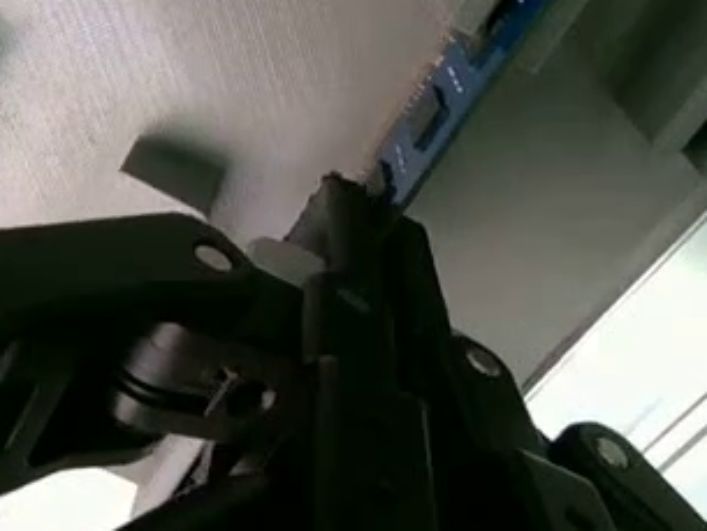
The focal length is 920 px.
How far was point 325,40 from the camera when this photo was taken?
15.5 centimetres

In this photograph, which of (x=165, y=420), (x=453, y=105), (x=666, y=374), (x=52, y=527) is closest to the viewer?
(x=165, y=420)

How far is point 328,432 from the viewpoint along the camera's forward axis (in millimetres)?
91

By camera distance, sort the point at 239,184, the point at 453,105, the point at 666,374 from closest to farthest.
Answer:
the point at 453,105, the point at 239,184, the point at 666,374

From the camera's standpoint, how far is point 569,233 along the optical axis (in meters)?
0.17

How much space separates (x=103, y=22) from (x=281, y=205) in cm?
4.4

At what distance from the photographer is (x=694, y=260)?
0.593 feet

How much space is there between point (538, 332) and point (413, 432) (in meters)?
0.09

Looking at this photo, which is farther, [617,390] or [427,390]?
[617,390]

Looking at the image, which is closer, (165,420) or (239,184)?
(165,420)

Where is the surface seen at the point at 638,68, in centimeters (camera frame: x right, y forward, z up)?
(4.6, 15.5, 3.2)

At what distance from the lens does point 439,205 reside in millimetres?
170

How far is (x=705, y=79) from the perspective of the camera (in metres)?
0.13

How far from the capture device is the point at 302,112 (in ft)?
0.53

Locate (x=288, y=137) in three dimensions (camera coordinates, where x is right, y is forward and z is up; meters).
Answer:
(-0.012, 0.163, 0.022)

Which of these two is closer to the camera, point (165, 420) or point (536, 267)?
point (165, 420)

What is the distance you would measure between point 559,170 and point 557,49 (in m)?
0.02

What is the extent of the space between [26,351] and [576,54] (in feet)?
0.35

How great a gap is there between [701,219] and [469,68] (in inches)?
2.51

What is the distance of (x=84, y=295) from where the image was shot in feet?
0.32

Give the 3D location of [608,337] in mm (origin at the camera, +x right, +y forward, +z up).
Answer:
(52, 189, -15)

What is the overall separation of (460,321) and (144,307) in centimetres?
9.1

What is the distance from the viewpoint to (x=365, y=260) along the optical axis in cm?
13.7
